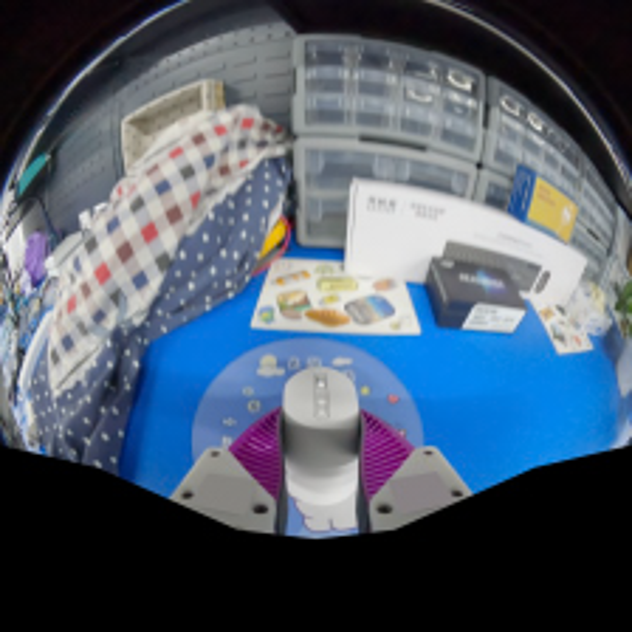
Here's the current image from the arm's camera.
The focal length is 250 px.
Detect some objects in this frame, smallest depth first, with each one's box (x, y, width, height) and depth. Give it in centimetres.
1. checkered cloth: [48, 104, 240, 291]; 23.7 cm
2. black box: [426, 257, 102, 76]; 26.6 cm
3. clear plastic drawer organizer: [474, 169, 40, 43]; 27.6 cm
4. clear plastic drawer organizer: [293, 138, 184, 110]; 31.6 cm
5. food sticker sheet: [251, 260, 169, 76]; 33.7 cm

